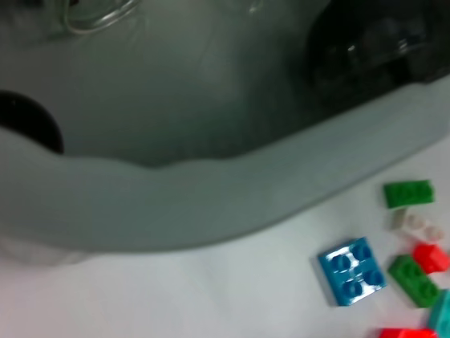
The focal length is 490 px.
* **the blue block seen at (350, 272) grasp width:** 0.031 metres
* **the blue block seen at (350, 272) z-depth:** 0.279 metres
